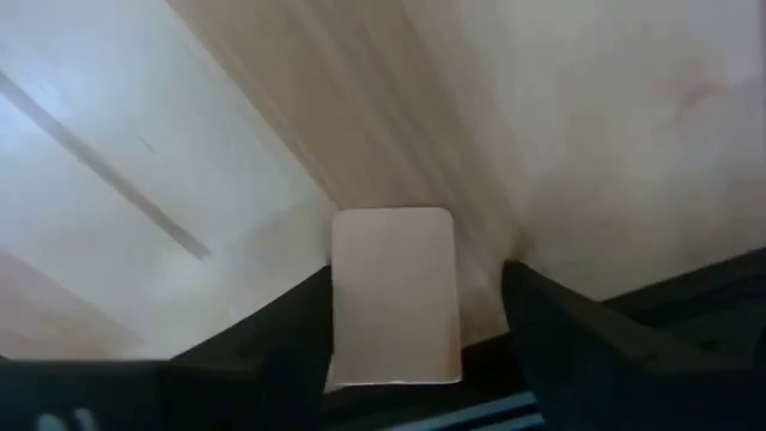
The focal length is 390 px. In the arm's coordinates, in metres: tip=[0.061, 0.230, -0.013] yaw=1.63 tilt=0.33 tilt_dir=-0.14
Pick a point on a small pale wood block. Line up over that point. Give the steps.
Small pale wood block: pixel (395, 285)
Where the gripper would land: (424, 284)
Error right in the image ≈ -0.008 m
Error up in the image ≈ 0.013 m
Image right, in the arm's axes = (cos(yaw), sin(yaw)) = (cos(1.63), sin(1.63)) = (-0.059, 0.998)
Image up, in the arm's axes = (-sin(yaw), cos(yaw)) = (-0.998, -0.059)
Move = error right * image right + error up * image up = -0.008 * (-0.059, 0.998) + 0.013 * (-0.998, -0.059) = (-0.013, -0.009) m
Target = tip + move = (0.061, 0.230) + (-0.013, -0.009) = (0.048, 0.221) m
Distance to move = sqrt((-0.013)^2 + (-0.009)^2) = 0.016 m
Lined up before moving (within 0.02 m)? 0.016 < 0.02, so yes
